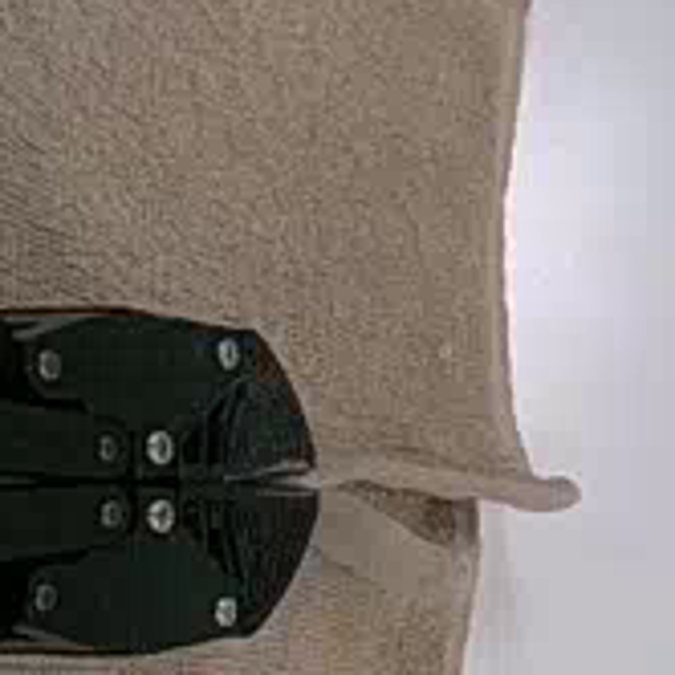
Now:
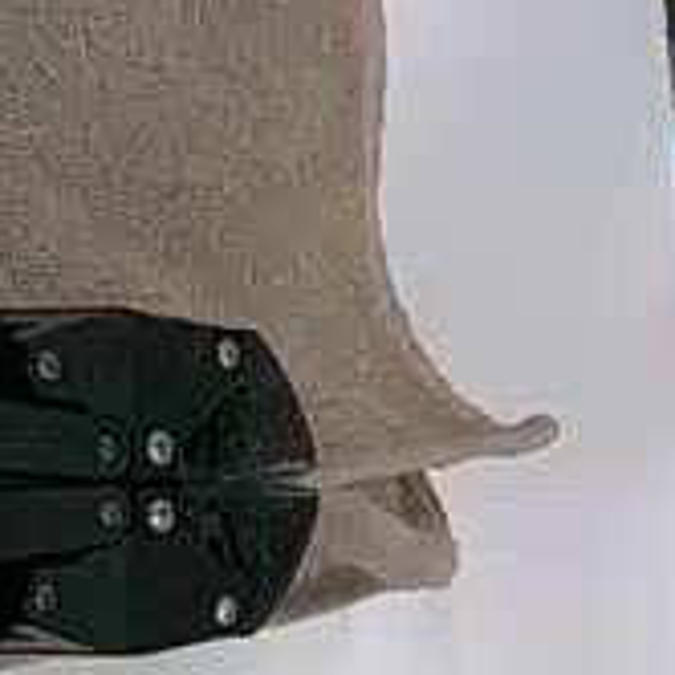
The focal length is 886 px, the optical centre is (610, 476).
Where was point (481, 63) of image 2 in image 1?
out of view
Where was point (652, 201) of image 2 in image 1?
out of view
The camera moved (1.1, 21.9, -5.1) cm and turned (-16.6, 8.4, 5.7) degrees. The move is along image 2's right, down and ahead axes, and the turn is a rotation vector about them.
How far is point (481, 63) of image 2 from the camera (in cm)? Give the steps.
Same point in image 1: out of view, so can't triangulate
Depth by eye ≈ 37.4 cm
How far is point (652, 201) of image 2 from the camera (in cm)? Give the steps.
Same point in image 1: out of view, so can't triangulate
Depth by eye ≈ 47.8 cm
